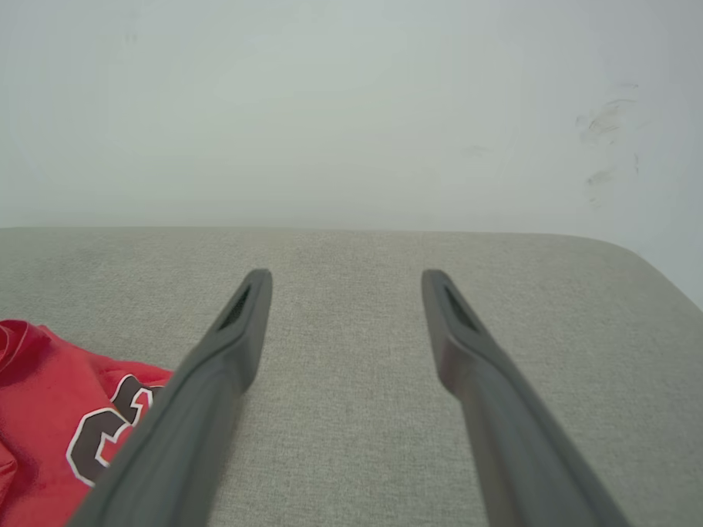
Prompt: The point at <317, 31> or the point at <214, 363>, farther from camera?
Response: The point at <317, 31> is the more distant one.

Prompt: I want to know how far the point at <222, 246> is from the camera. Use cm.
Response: Roughly 48 centimeters from the viewpoint.

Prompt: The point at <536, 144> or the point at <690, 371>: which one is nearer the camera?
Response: That's the point at <690, 371>.

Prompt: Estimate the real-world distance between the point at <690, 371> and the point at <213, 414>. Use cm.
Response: About 39 centimeters, straight-line.

